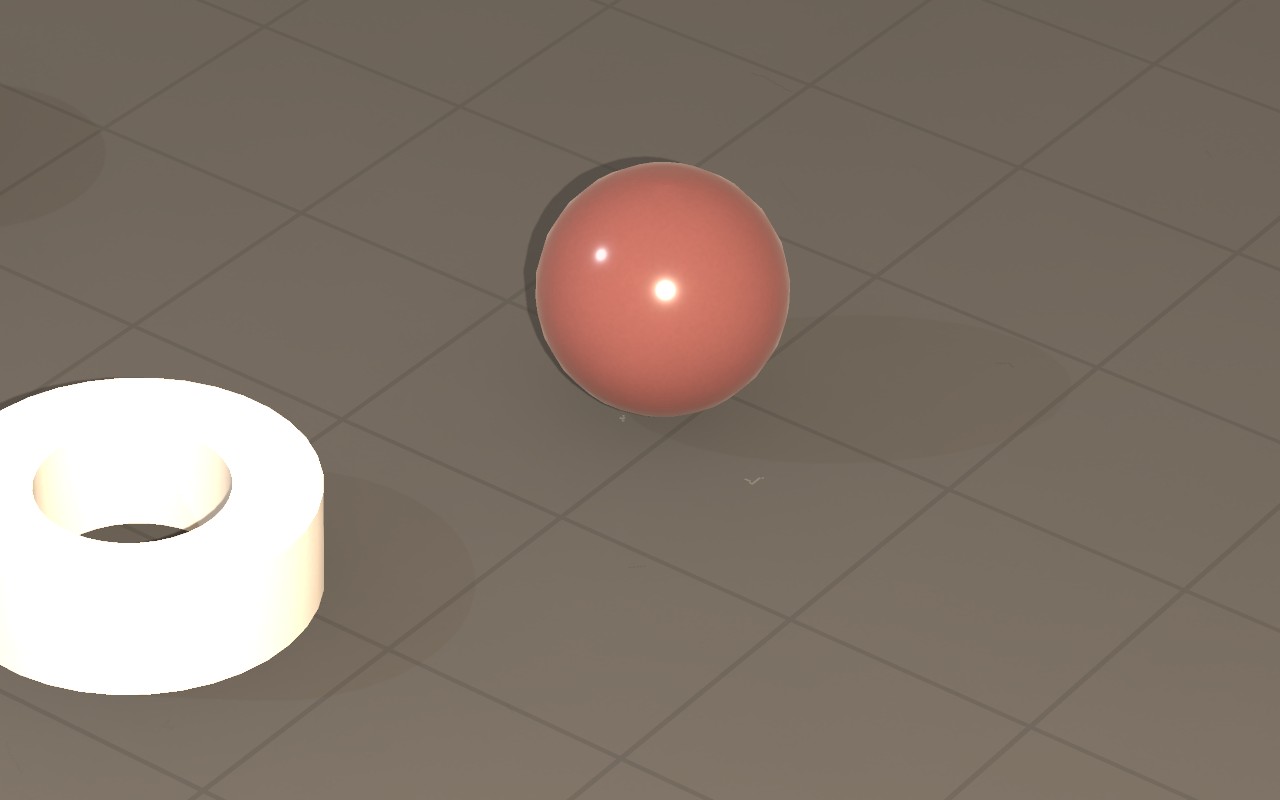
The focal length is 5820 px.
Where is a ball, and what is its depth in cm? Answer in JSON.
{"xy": [662, 289], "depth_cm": 95.8}
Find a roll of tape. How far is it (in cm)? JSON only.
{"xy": [164, 587], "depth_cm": 91.0}
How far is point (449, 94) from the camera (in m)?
1.071
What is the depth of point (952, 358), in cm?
100.3
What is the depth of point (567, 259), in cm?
96.6
